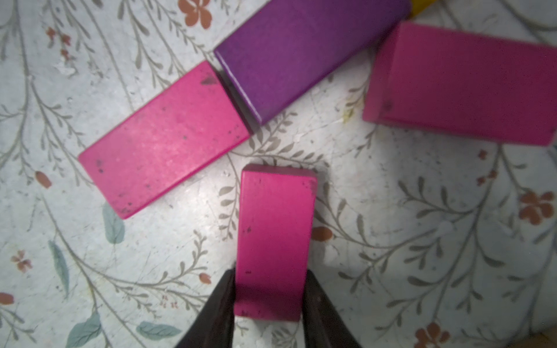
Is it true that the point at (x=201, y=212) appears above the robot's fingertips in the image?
Yes.
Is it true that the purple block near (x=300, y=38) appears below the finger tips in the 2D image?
No.
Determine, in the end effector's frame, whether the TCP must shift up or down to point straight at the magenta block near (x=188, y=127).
The gripper should go up.
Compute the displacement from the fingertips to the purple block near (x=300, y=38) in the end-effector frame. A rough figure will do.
0 inches right, then 4 inches up, then 0 inches forward.
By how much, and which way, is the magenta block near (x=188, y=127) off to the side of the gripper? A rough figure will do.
1 inch left.
